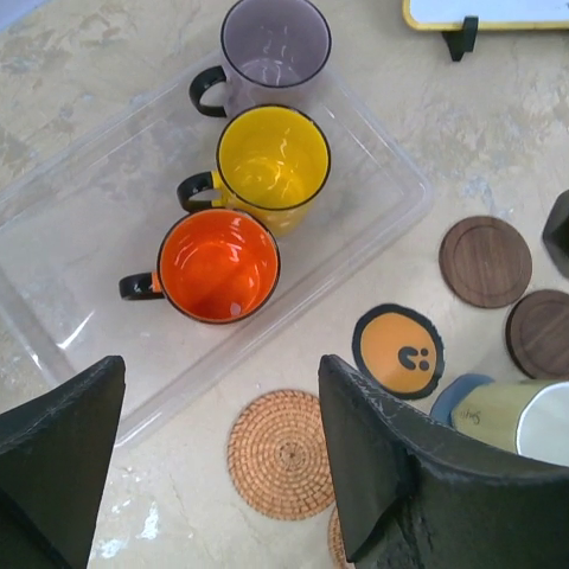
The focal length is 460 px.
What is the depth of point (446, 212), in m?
0.446
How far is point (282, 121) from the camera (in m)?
0.370
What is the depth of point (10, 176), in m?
0.426
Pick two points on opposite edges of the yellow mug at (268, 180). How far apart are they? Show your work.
Real span ≈ 8.5 cm
Endpoints: (219, 142), (306, 210)
Span in pixels = √((306 - 219)² + (210 - 142)²) = 110 px
